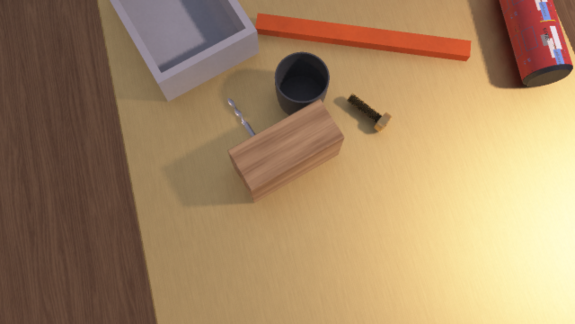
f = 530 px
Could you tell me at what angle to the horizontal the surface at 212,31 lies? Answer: 0 degrees
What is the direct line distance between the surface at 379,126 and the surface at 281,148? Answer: 126 millimetres
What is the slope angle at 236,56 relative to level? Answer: 90 degrees
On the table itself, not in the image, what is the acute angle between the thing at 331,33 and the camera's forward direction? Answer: 83 degrees
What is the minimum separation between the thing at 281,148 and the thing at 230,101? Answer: 6 millimetres
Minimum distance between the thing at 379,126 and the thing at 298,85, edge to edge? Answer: 25 millimetres
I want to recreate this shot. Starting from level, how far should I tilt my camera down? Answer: 75 degrees
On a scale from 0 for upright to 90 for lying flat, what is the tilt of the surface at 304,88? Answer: 90 degrees
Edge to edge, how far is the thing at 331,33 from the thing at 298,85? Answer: 44 millimetres
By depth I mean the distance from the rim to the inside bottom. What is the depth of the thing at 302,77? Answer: 53 millimetres
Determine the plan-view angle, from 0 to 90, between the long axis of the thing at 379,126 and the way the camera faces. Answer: 52 degrees
